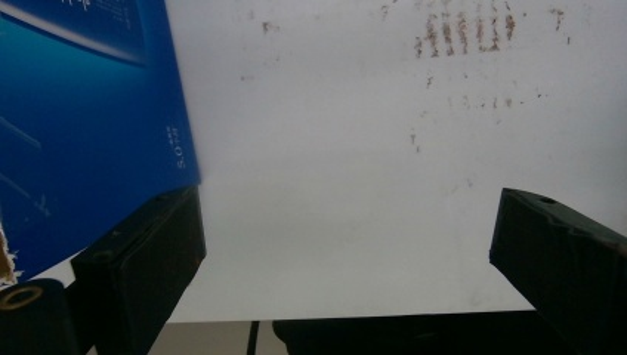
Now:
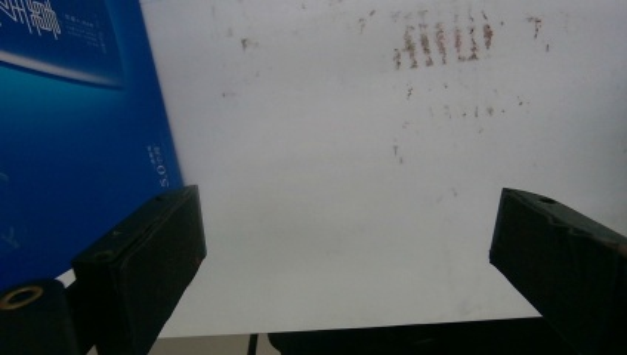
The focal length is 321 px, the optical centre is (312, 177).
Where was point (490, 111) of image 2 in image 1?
[508, 102]
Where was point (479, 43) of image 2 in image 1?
[501, 34]
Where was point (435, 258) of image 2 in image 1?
[447, 248]
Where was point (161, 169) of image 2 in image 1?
[179, 150]
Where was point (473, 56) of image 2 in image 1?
[494, 47]
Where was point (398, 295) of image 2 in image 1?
[409, 284]
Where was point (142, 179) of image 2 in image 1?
[161, 159]
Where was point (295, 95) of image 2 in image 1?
[314, 81]
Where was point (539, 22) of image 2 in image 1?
[561, 15]
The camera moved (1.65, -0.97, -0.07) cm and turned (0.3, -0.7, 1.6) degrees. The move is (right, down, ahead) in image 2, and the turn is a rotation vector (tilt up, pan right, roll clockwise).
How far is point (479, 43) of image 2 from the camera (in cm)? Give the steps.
Same point in image 1: (501, 34)
Lens distortion: small
Without the rotation = (501, 34) rotated by (-0.3, 0.7, -1.6) degrees = (502, 30)
Shift in x = 502 - 479 = 23 px
Pixels from centre = 502 - 312 = 190 px
Depth = (focal length * move right - pixels from centre * move ahead) / shift = (321 * 1.65 - 190 * (-0.07)) / 23 = (529.65 - (-13.3)) / 23 = 542.95 / 23 = 23.6 cm
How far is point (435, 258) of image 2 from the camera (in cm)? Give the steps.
Same point in image 1: (447, 248)
Lens distortion: small
Without the rotation = (447, 248) rotated by (-0.3, 0.7, -1.6) degrees = (454, 246)
Shift in x = 454 - 435 = 19 px
Pixels from centre = 454 - 312 = 142 px
Depth = (focal length * move right - pixels from centre * move ahead) / shift = (321 * 1.65 - 142 * (-0.07)) / 19 = (529.65 - (-9.94)) / 19 = 539.59 / 19 = 28.4 cm
